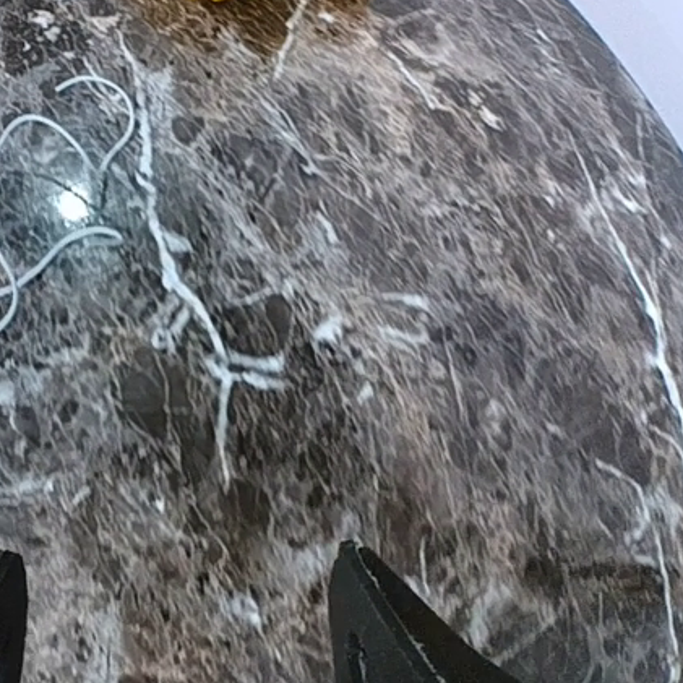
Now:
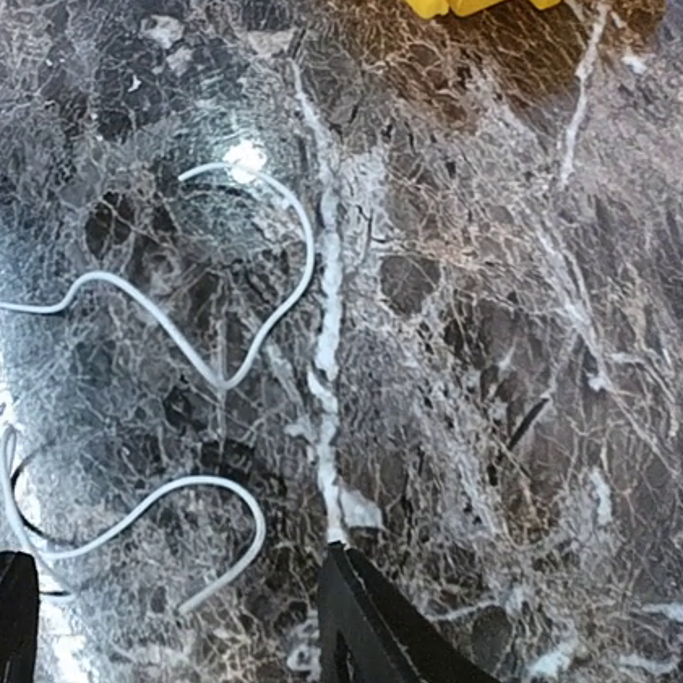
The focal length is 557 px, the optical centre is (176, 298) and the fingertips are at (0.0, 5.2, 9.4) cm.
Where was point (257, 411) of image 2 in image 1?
[110, 197]
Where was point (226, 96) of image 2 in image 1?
[80, 49]
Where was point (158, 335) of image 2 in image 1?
[49, 167]
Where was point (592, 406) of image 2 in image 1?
[308, 181]
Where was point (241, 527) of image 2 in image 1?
[109, 262]
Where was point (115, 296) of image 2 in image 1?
[22, 150]
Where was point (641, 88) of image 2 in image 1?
[330, 29]
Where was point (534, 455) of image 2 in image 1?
[276, 206]
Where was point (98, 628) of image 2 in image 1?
[24, 347]
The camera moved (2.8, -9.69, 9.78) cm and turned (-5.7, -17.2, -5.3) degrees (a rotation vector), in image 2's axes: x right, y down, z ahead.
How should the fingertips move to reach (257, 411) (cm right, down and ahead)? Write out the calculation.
In image 1: (110, 197)
Lens distortion: small
With the camera's turn undone = (110, 197) rotated by (5.7, 17.2, 5.3) degrees = (292, 139)
Shift in y = 139 - 411 = -272 px
Pixels from centre = 139 - 298 = -159 px
Depth = (focal length * move down - pixels from centre * move ahead) / shift = (557 * (-9.69) - (-159) * 9.78) / (-272) = (-5397.33 - (-1555.02)) / (-272) = -3842.31 / (-272) = 14.1 cm
Right of the camera = (x - centre x) * depth / focal length = (257 - 176) * 14.1 / 557 = 2.1 cm
Down from the camera = (y - centre y) * depth / focal length = (411 - 298) * 14.1 / 557 = 2.9 cm
From the fingertips = (right, down, depth) - fingertips = (2.1, 2.9, 14.1) - (0.0, 5.2, 9.4) = (2.1, -2.3, 4.7) cm
If I closed now, would that point be between the fingertips? no
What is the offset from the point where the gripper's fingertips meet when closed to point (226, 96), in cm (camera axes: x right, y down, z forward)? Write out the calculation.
In image 1: (80, 49)
Lens distortion: too large to triangulate
Depth by eye: about 15.9 cm
Right of the camera: about 1.5 cm
Down from the camera: about -6.0 cm
From the fingertips = (right, down, depth) - fingertips = (1.5, -6.0, 15.9) - (0.0, 5.2, 9.4) = (1.5, -11.2, 6.5) cm
If I closed now, would that point be between the fingertips? no
